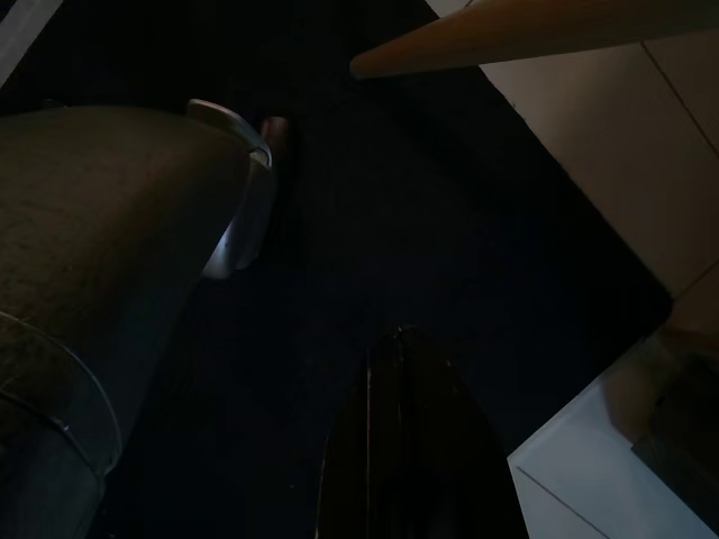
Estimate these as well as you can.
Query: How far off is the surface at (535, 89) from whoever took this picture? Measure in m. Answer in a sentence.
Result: The z-distance from the camera to the surface at (535, 89) is 0.610 meters.
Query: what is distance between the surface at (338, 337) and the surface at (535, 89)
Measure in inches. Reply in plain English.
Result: Straight-line distance, the surface at (338, 337) to the surface at (535, 89): 17.2 inches.
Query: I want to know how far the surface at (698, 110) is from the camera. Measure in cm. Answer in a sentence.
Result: The surface at (698, 110) appears at a camera distance of 64.0 centimeters.
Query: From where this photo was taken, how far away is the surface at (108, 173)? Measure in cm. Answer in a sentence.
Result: Looking through the camera, the surface at (108, 173) is about 13.4 centimeters away.
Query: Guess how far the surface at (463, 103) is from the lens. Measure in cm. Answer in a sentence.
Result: The surface at (463, 103) is at a depth of 62.0 centimeters.
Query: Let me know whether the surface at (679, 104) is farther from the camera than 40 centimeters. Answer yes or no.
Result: Yes.
